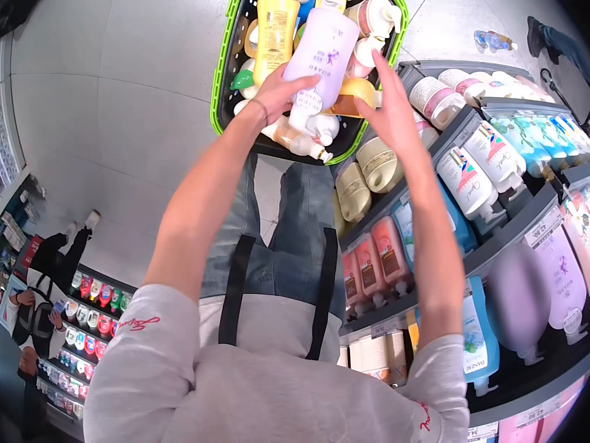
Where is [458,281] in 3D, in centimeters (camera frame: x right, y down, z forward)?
(23.2, 8.3, 25.1)

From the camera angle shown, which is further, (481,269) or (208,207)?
(481,269)

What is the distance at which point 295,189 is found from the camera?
692mm

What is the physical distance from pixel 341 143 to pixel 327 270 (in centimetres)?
31.4

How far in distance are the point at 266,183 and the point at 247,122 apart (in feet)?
3.096

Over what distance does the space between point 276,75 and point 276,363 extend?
42.7cm

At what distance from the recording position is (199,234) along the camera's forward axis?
9.90 inches

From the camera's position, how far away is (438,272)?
26.2cm

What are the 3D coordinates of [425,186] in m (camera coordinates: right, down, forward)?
(0.180, -0.047, 0.271)

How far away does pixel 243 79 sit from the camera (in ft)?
1.492

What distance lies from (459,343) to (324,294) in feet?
0.915

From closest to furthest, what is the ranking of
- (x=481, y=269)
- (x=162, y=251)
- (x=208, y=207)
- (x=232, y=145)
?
(x=162, y=251)
(x=208, y=207)
(x=232, y=145)
(x=481, y=269)

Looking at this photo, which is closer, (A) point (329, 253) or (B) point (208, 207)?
(B) point (208, 207)

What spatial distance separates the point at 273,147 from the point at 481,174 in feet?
1.718

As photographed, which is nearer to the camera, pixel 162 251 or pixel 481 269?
pixel 162 251

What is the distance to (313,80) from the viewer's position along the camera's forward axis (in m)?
0.324

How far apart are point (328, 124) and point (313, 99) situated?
18.3 centimetres

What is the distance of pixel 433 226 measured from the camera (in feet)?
0.882

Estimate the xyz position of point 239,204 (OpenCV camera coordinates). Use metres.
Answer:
(-0.122, -0.038, 0.494)

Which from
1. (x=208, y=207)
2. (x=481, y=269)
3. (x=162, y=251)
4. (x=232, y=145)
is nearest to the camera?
(x=162, y=251)

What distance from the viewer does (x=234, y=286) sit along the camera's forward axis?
15.67 inches

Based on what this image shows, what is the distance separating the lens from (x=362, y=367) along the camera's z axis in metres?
0.618

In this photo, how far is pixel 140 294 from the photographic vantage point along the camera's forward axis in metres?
0.171
